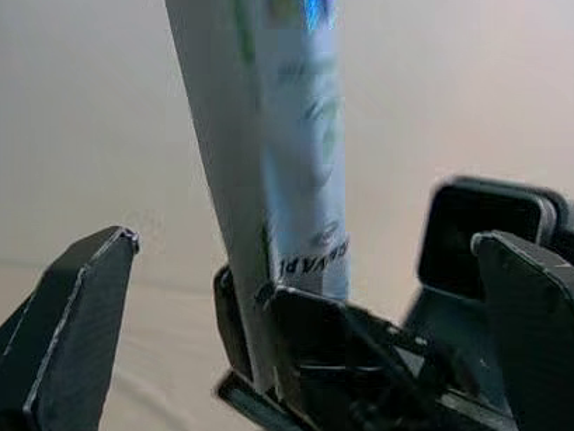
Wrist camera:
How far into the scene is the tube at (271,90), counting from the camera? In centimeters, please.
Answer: 12 centimeters.
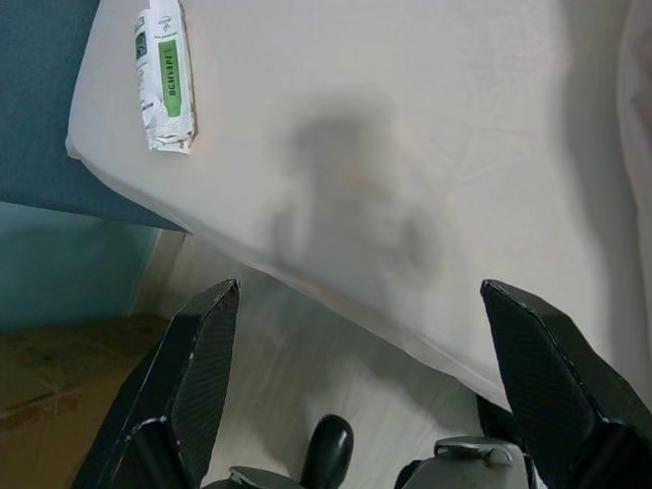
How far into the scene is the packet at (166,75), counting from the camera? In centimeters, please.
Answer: 34 centimeters.
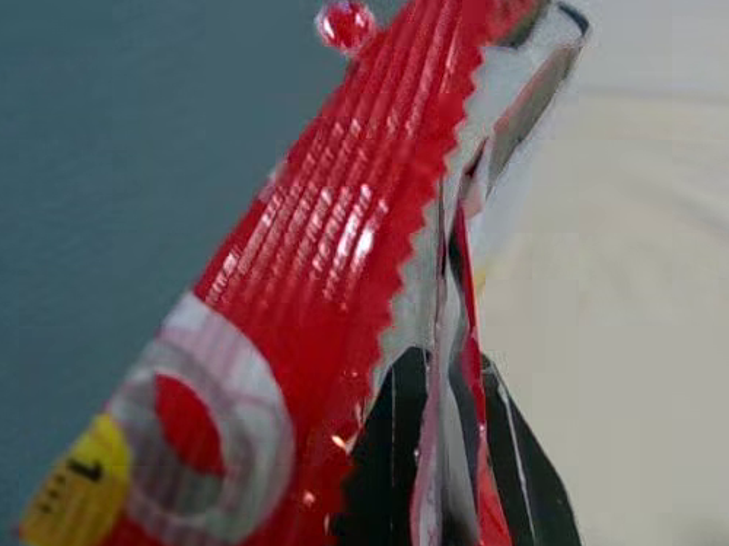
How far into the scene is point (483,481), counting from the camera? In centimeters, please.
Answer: 7 centimeters.
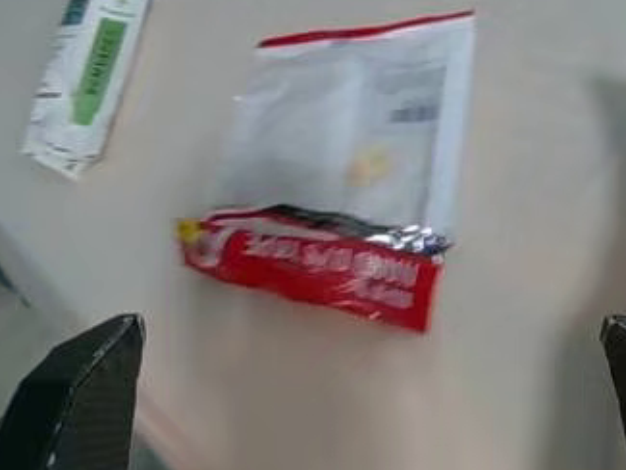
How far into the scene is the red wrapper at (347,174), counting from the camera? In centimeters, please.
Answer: 39 centimeters.
